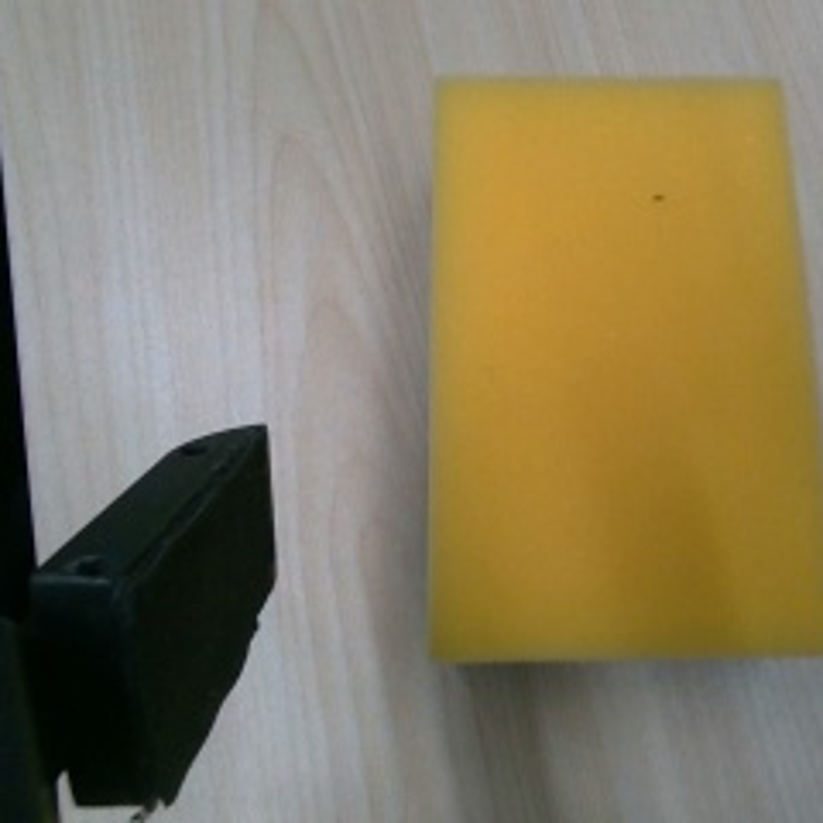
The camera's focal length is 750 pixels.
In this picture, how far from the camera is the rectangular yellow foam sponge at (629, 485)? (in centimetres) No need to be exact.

Maybe 13 cm.

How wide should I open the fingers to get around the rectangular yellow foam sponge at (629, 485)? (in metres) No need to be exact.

0.07 m, roughly.

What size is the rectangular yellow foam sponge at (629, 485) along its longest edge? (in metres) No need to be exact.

Best guess, 0.11 m.

